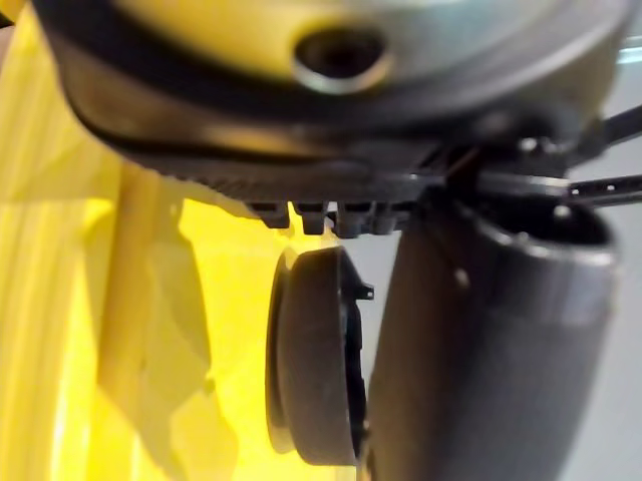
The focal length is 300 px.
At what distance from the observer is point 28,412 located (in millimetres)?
67

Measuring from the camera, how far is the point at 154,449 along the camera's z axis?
86mm

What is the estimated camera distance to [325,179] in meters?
0.061

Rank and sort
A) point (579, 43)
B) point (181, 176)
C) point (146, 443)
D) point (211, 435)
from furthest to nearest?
point (211, 435), point (146, 443), point (181, 176), point (579, 43)

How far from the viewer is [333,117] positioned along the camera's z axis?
4.7cm

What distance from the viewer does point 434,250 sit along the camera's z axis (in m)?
0.057

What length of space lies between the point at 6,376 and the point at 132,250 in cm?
4.0

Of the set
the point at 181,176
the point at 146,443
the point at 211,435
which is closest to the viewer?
the point at 181,176

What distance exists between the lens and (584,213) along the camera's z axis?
55 mm

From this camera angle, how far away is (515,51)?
0.040 meters

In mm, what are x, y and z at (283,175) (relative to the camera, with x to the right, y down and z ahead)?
(-10, -16, 60)

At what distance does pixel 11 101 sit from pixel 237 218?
0.078 m

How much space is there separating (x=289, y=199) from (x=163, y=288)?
0.051 meters

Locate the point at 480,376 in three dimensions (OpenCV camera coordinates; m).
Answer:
(0.026, 0.021, 0.054)

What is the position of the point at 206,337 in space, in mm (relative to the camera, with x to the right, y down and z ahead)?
(-47, 30, 112)

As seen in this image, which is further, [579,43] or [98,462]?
[98,462]

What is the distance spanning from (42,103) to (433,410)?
0.128m

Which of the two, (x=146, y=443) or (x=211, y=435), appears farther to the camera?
(x=211, y=435)

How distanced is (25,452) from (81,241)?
1.96 inches

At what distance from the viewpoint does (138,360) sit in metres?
0.083

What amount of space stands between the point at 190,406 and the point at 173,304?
0.116 ft

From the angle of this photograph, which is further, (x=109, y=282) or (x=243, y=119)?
(x=109, y=282)

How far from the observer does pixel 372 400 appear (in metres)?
0.078
